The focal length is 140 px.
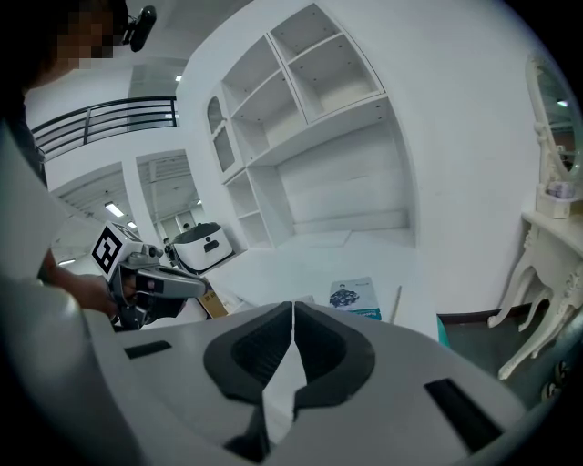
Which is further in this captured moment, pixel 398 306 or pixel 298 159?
pixel 298 159

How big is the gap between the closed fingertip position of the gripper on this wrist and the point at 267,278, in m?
0.46

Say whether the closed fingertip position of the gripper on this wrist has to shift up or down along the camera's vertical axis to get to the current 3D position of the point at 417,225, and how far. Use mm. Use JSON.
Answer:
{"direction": "up", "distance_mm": 84}

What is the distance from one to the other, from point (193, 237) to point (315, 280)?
4.185 ft

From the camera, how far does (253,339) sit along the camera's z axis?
6.0 centimetres

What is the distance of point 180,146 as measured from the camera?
1568mm

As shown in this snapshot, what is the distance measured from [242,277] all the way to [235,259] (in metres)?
0.30

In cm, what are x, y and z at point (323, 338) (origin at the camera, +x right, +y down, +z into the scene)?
(1.7, 5.8, 6.6)

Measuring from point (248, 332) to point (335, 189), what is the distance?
2.489 feet

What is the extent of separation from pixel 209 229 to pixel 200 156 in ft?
3.22

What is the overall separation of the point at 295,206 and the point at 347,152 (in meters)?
0.45

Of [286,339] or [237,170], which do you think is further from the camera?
[237,170]

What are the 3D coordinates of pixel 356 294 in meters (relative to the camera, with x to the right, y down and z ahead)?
(0.159, 0.152, 0.315)

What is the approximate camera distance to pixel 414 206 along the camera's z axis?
0.37m

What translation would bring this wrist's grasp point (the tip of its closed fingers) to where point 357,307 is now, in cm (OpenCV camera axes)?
(15.4, 11.4, 17.3)

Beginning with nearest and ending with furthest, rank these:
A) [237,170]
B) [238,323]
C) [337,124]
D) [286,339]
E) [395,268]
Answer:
[238,323] < [286,339] < [395,268] < [337,124] < [237,170]

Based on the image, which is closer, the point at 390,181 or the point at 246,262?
the point at 390,181

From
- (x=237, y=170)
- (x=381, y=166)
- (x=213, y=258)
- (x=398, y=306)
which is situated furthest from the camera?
(x=213, y=258)

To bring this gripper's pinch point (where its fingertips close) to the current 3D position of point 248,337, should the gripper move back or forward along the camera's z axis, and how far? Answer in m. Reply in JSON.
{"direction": "back", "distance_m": 0.049}

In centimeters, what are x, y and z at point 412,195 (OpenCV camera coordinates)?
(41.4, -13.8, 38.4)

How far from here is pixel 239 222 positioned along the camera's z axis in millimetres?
921

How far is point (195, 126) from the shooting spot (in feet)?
4.09

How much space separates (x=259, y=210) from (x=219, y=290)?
49.8 centimetres

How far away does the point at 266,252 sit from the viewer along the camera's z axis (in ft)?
2.66

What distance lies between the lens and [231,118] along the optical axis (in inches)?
23.72

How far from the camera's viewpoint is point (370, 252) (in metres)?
0.47

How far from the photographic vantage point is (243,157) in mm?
671
